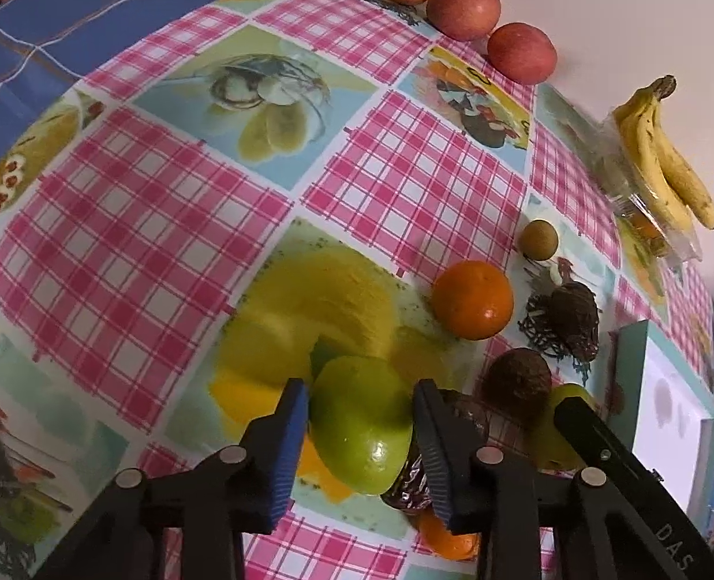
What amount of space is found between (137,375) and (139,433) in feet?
0.075

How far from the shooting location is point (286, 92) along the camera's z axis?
187 mm

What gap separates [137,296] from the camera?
4.93 inches

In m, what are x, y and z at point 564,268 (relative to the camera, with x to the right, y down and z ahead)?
(0.150, -0.016, 0.226)

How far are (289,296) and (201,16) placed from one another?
23.0cm

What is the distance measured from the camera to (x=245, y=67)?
18.3cm

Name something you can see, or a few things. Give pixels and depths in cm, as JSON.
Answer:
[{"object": "green apple", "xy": [360, 422], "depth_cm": 10.7}]

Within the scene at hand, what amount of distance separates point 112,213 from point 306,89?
134mm

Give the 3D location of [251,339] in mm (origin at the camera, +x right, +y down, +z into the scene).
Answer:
(-43, 20, 138)

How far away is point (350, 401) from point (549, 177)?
0.821 feet

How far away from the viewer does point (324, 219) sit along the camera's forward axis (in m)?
0.167

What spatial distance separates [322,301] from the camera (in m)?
0.154

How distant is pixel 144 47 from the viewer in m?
0.164

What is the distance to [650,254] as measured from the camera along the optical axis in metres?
0.308

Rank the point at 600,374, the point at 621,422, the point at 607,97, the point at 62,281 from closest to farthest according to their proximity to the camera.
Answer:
the point at 62,281 < the point at 621,422 < the point at 600,374 < the point at 607,97

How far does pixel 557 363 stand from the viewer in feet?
0.641

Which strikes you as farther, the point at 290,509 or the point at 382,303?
the point at 382,303

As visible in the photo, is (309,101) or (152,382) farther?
(309,101)
